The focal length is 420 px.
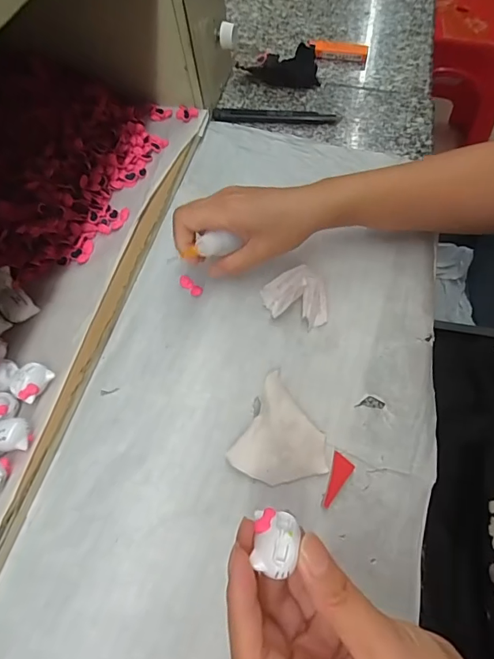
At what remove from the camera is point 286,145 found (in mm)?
433

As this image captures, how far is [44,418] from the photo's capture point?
0.310 metres

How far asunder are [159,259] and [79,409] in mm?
143

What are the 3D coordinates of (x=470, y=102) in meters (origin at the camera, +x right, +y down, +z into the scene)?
(0.851, -0.866, 1.445)

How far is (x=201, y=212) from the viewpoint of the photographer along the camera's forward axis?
30.0cm

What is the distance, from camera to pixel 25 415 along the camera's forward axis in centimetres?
31.3

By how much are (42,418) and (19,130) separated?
10.64 inches

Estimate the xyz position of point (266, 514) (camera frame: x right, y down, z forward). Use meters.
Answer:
(0.010, 0.083, 0.203)

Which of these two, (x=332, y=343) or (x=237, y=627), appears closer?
(x=237, y=627)

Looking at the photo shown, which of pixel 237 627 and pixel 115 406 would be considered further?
pixel 115 406

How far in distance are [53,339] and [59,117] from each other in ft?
0.708

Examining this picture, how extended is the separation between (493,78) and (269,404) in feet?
4.334

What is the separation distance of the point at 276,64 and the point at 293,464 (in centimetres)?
45.1

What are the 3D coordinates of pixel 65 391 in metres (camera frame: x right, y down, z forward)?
(-0.128, 0.042, 0.319)

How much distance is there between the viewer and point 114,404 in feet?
1.076

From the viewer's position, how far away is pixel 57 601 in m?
0.280

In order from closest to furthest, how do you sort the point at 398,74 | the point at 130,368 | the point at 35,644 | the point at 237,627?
1. the point at 237,627
2. the point at 35,644
3. the point at 130,368
4. the point at 398,74

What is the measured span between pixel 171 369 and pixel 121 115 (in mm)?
272

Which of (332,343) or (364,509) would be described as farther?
(332,343)

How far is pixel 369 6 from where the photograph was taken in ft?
1.867

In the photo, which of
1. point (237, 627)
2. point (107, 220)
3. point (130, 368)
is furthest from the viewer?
point (107, 220)

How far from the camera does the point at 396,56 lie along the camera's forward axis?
510mm

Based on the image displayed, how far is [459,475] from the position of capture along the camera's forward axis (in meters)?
0.365
